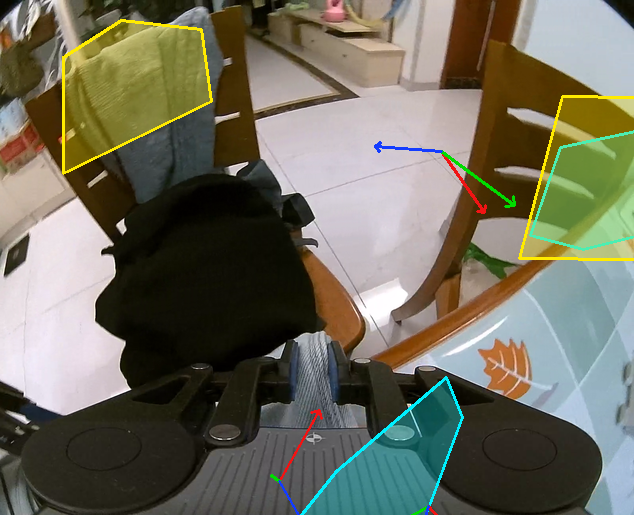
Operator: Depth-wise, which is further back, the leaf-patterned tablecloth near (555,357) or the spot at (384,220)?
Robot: spot at (384,220)
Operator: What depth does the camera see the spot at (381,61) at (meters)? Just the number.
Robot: 1.80
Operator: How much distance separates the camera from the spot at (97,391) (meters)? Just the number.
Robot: 0.87
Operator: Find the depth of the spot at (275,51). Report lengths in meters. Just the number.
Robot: 2.67
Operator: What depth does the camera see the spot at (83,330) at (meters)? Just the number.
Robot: 1.01
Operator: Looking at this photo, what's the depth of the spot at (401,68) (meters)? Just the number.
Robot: 1.84
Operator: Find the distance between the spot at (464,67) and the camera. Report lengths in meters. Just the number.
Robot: 1.70
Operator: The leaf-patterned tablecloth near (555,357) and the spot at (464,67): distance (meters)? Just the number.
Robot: 2.52
